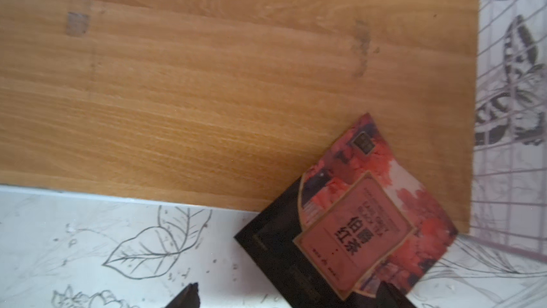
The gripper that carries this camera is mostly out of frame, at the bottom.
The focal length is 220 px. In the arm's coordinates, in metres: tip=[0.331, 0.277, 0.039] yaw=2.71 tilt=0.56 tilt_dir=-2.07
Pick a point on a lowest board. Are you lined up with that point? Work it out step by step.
Lowest board: at (184, 100)
Where the gripper would land: (288, 288)
Gap right in the picture ≈ -0.054 m
Gap up in the picture ≈ 0.085 m
Picture right, in the arm's axes = (cos(yaw), sin(yaw)) = (cos(2.71), sin(2.71)) = (-0.908, 0.418)
Picture up, in the arm's axes = (-sin(yaw), cos(yaw)) = (-0.418, -0.908)
Move = gap right × picture right + gap up × picture up = -0.054 × (-0.908, 0.418) + 0.085 × (-0.418, -0.908) = (0.014, -0.100) m
Target = tip + move = (0.331, 0.277) + (0.014, -0.100) = (0.345, 0.177) m
Distance to move = √(0.014² + (-0.100)²) = 0.101 m
Lined up (within 0.02 m)? 0.101 ≥ 0.02, so no
